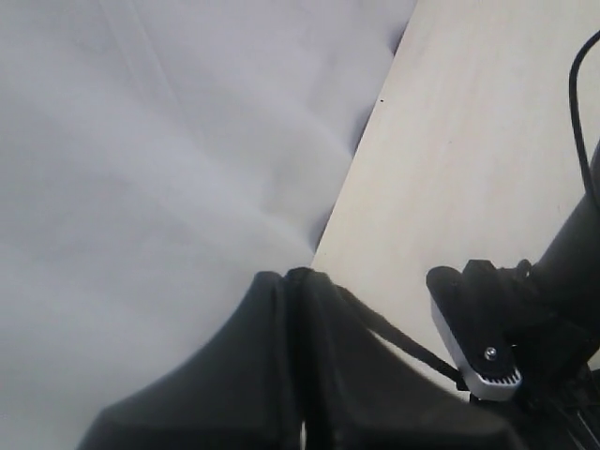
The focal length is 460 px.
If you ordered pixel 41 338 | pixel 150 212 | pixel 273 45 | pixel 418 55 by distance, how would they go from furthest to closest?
pixel 418 55
pixel 273 45
pixel 150 212
pixel 41 338

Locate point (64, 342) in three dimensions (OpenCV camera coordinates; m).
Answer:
(-0.235, 0.139, 0.468)

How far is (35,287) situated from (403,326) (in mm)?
394

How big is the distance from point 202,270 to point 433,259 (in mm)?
285

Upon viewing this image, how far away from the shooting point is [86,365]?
0.482 meters

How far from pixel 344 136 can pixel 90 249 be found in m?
0.430

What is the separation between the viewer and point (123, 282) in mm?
508

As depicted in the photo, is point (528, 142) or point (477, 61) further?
point (477, 61)

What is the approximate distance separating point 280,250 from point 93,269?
0.256 meters

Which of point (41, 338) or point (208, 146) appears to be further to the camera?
point (208, 146)

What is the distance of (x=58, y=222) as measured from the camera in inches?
18.35

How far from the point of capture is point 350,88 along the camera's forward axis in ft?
2.528

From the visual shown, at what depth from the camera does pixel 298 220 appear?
685 millimetres

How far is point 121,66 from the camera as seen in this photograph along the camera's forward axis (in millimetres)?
506

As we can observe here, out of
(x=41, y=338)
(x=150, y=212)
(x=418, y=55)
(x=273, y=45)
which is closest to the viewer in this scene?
(x=41, y=338)

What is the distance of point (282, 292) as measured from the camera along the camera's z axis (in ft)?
0.335

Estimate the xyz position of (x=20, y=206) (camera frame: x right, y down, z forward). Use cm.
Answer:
(-26.5, 0.2, 44.5)

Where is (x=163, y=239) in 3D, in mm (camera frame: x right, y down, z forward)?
(-157, 41, 539)

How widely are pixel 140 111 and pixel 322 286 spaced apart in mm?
471

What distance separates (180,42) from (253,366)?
545mm

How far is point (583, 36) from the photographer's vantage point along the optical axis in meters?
0.597

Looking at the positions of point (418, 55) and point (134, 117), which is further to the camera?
point (418, 55)

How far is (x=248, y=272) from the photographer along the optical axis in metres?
0.621
